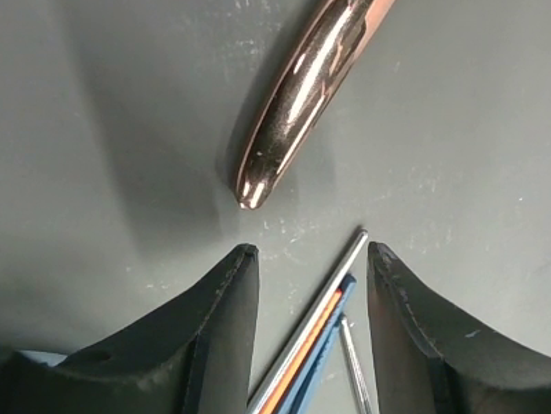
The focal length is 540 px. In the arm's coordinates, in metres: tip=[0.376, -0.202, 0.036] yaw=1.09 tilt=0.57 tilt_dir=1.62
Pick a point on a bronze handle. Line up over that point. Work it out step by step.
Bronze handle: at (350, 13)
Going straight down, the gripper lands at: (280, 220)
Error right in the picture ≈ 0.019 m
Error up in the picture ≈ 0.062 m
Picture right, in the arm's axes = (cos(yaw), sin(yaw)) = (cos(1.09), sin(1.09)) = (0.462, 0.887)
Picture up, in the arm's axes = (-sin(yaw), cos(yaw)) = (-0.887, 0.462)
Move = error right * picture right + error up * picture up = 0.019 * (0.462, 0.887) + 0.062 * (-0.887, 0.462) = (-0.046, 0.045) m
Goal = tip + move = (0.376, -0.202) + (-0.046, 0.045) = (0.330, -0.157) m
Length of the move = sqrt((-0.046)^2 + 0.045^2) = 0.064 m
Lined up before moving (within 0.02 m)? 0.064 >= 0.02, so no
